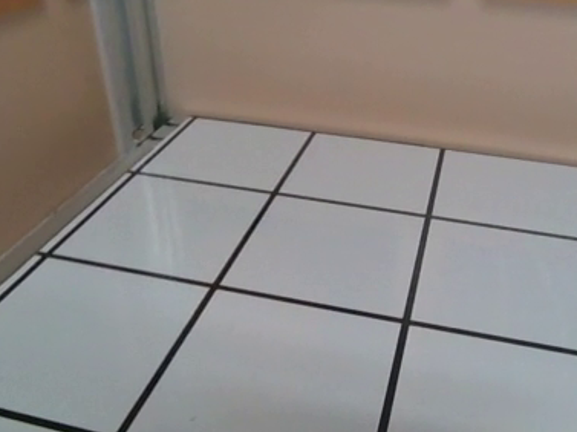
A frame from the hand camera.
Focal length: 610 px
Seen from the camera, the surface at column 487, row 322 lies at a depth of 11.5 inches.
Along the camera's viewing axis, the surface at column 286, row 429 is 9.5 inches out.
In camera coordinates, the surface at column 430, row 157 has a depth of 17.6 inches.
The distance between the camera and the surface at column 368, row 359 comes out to 10.7 inches.
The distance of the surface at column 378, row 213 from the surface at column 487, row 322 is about 4.4 inches.
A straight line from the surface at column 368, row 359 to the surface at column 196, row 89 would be 13.1 inches long.
